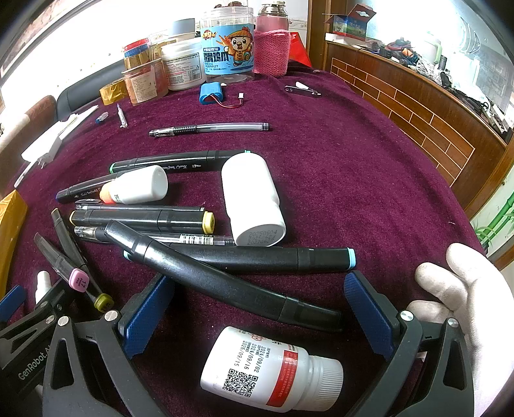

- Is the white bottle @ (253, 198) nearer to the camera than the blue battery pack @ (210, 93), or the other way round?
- The white bottle
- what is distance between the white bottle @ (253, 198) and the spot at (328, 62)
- 136.4 centimeters
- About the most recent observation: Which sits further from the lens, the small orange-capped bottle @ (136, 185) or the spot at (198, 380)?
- The small orange-capped bottle @ (136, 185)
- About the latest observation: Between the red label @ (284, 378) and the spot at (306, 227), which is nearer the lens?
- The red label @ (284, 378)
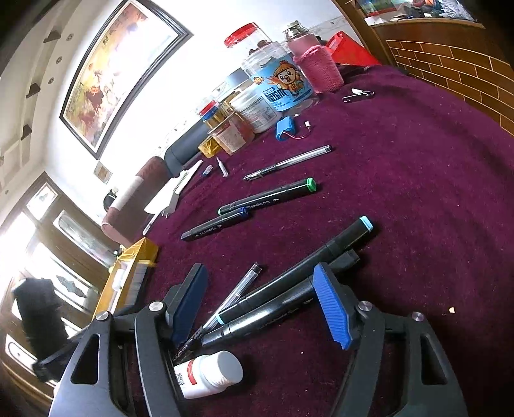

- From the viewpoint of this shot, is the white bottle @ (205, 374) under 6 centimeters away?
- No
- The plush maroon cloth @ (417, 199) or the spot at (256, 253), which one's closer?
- The plush maroon cloth @ (417, 199)
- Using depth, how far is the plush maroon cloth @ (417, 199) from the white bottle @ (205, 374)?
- 20.2 centimeters
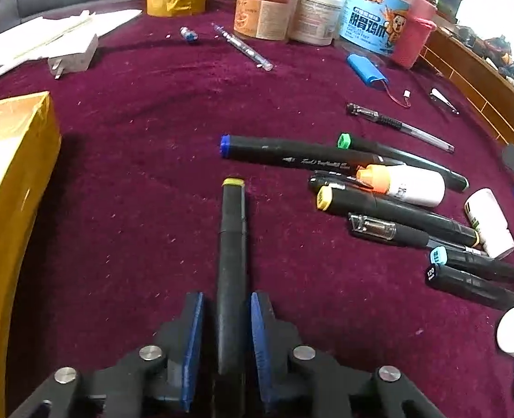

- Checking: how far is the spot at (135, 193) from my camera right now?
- 15.4 centimeters
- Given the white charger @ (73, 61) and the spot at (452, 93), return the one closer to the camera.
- The white charger @ (73, 61)
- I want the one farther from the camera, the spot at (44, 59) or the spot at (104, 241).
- The spot at (44, 59)
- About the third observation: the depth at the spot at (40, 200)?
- 13.3 centimeters
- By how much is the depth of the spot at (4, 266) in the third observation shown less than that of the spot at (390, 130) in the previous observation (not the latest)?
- 8.6 centimeters
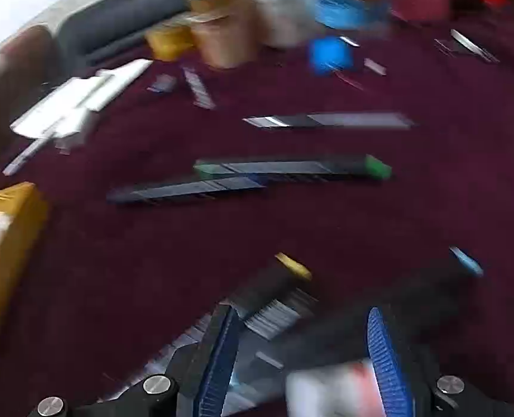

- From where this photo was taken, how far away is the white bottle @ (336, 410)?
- 13.4 centimeters
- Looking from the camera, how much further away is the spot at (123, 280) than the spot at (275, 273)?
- 4.3 centimeters
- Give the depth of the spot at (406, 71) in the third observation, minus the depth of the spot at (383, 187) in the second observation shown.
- 24.5 centimeters
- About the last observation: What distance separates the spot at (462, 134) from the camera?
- 25.8 centimeters
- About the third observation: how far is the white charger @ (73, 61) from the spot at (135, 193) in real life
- 20.7 centimeters
